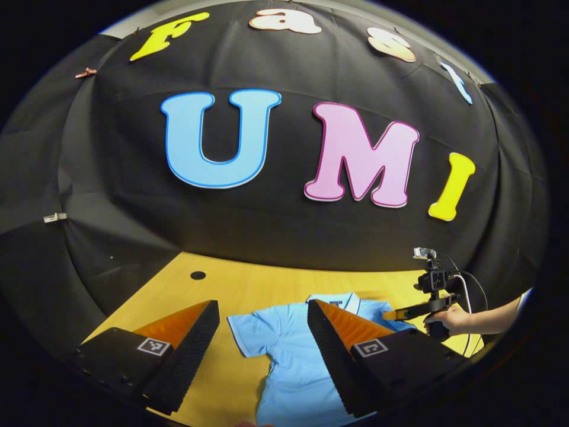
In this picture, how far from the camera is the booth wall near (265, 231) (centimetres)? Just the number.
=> 57.5
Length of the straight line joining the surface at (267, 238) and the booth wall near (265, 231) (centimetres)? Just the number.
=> 2.8
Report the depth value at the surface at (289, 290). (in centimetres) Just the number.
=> 53.8
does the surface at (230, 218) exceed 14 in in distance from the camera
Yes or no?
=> Yes
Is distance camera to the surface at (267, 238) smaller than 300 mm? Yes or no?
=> No
